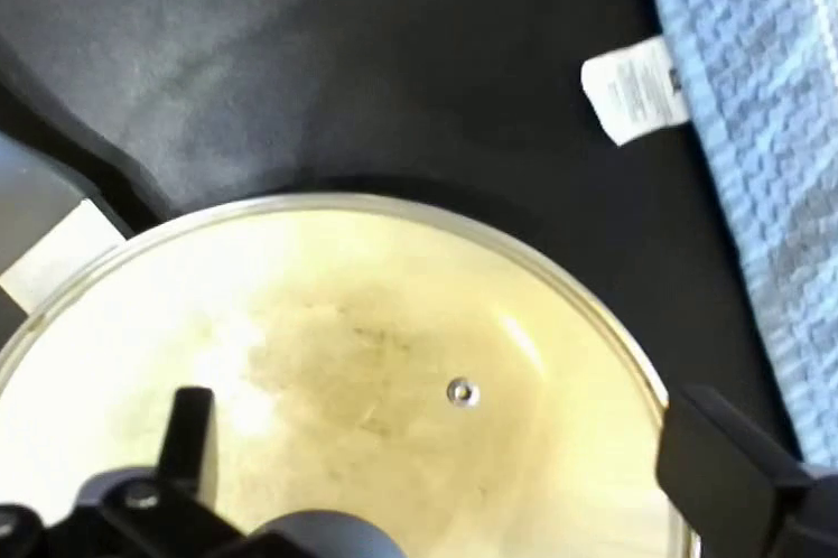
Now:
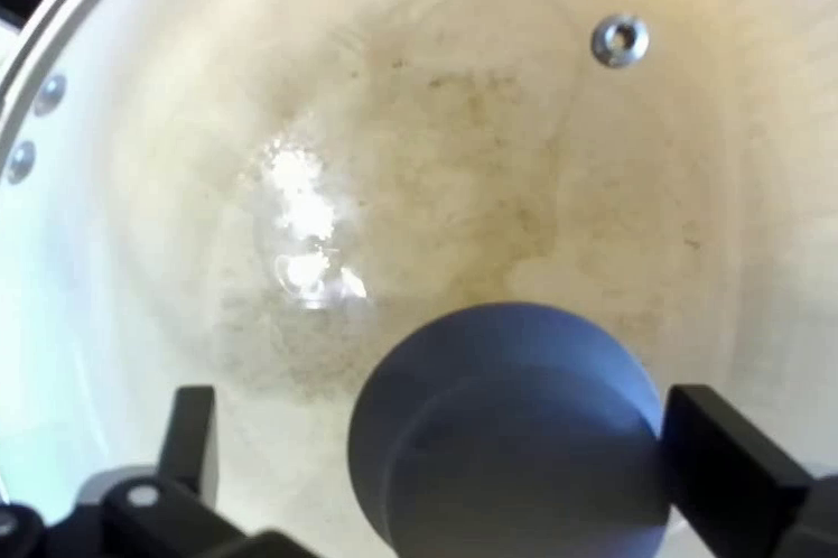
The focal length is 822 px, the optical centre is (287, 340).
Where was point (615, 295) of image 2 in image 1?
[423, 507]
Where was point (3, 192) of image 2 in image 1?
[57, 321]
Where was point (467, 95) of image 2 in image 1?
[376, 346]
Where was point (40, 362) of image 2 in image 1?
[25, 426]
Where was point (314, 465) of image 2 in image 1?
hidden
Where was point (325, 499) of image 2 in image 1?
out of view
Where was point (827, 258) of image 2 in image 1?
[557, 533]
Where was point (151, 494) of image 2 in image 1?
on the gripper
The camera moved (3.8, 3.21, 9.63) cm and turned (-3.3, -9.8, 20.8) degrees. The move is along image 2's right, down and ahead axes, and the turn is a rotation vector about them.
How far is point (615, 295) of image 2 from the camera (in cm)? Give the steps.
In image 1: (423, 507)
Lens distortion: small
Without the rotation = (423, 507) rotated by (3.3, 9.8, -20.8) degrees = (613, 379)
Parallax in y = 379 - 295 = 84 px
Pixels from centre = 379 - 340 = 39 px
Depth = (focal length × move down - pixels from centre × move ahead) / parallax = (822 × 3.21 - 39 × 9.63) / 84 = (2638.62 - 375.57) / 84 = 2263.05 / 84 = 26.9 cm
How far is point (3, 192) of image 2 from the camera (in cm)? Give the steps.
In image 1: (57, 321)
Lens distortion: small
Without the rotation = (57, 321) rotated by (3.3, 9.8, -20.8) degrees = (200, 331)
Parallax in x = 200 - 3 = 197 px
Pixels from centre = 200 - 287 = -87 px
Depth = (focal length × move right - pixels from centre × move ahead) / parallax = (822 × 3.8 - (-87) × 9.63) / 197 = (3123.6 - (-837.81)) / 197 = 3961.41 / 197 = 20.1 cm
